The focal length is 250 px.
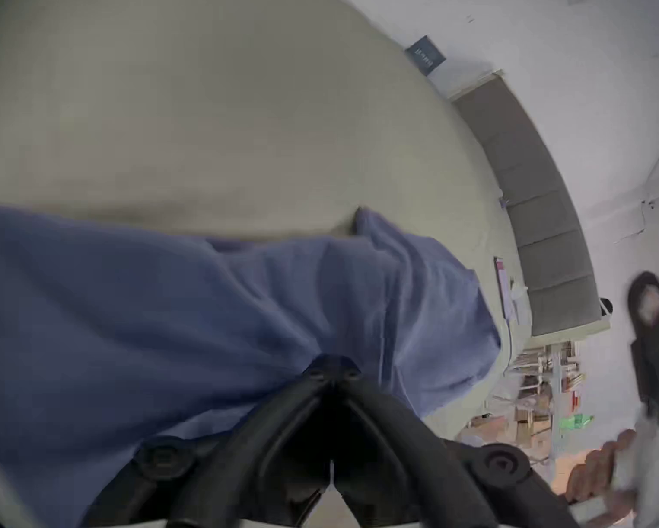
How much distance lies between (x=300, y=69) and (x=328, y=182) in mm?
129

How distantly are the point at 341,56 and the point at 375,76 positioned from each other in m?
0.083

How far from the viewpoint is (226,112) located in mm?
131

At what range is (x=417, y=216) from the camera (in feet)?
0.895

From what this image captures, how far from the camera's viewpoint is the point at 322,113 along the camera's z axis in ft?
0.636

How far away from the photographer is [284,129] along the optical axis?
0.162m

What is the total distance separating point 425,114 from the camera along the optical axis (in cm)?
44.1

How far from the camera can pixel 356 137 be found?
0.730 feet

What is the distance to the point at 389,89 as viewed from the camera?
34.4 centimetres

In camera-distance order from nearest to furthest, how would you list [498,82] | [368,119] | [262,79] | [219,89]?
[219,89]
[262,79]
[368,119]
[498,82]

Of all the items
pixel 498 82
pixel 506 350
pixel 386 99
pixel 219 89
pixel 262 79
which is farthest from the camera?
pixel 498 82

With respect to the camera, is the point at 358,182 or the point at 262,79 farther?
the point at 358,182

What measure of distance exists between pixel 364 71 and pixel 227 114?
0.283 meters

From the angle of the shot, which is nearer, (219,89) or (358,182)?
(219,89)

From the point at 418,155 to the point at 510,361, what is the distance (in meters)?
0.565

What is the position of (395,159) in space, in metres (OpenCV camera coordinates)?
(0.078, -0.123, 0.266)

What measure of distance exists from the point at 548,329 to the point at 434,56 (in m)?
1.201

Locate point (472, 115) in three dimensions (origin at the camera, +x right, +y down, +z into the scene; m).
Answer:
(0.646, -0.670, 0.848)

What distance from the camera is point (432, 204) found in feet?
1.016

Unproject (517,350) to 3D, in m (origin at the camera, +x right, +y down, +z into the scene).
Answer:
(0.547, 0.258, 0.549)

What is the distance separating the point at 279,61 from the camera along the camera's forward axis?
0.173 meters

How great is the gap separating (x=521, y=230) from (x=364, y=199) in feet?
2.727
